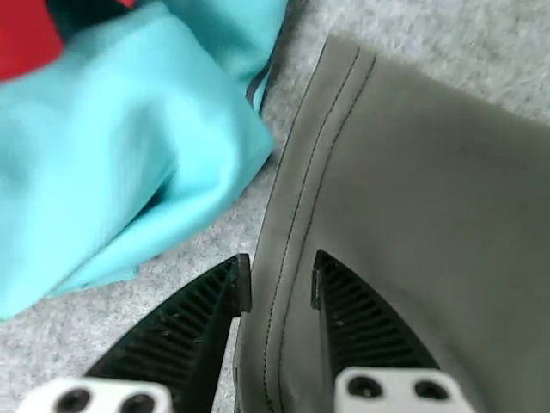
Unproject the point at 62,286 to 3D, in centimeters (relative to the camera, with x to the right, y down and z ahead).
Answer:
(-6.3, 2.7, 12.3)

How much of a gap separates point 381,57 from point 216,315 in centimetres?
10.6

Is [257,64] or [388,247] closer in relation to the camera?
[257,64]

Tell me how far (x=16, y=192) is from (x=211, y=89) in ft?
0.18

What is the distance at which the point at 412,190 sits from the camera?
0.498 ft

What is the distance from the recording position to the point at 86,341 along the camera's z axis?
17.2cm

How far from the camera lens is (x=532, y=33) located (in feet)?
0.46

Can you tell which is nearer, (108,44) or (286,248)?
(108,44)

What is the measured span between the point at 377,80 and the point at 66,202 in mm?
112

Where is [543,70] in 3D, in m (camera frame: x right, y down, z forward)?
(0.104, -0.049, 0.145)

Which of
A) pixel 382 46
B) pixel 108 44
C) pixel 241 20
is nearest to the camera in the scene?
pixel 108 44

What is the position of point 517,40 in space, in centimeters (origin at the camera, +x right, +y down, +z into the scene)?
(9.2, -5.8, 14.2)

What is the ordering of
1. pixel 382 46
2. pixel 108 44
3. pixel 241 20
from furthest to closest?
pixel 382 46, pixel 241 20, pixel 108 44

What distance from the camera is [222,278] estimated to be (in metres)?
0.12

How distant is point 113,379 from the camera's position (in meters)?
0.08

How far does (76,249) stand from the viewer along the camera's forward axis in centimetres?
11.2

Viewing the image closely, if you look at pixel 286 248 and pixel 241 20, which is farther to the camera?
pixel 286 248

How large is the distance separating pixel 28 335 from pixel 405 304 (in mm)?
161

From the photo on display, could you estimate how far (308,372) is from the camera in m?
0.16

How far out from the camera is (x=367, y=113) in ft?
0.49

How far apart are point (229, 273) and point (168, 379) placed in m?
0.04

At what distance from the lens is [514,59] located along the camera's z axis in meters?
0.14

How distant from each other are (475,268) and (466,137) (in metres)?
0.05
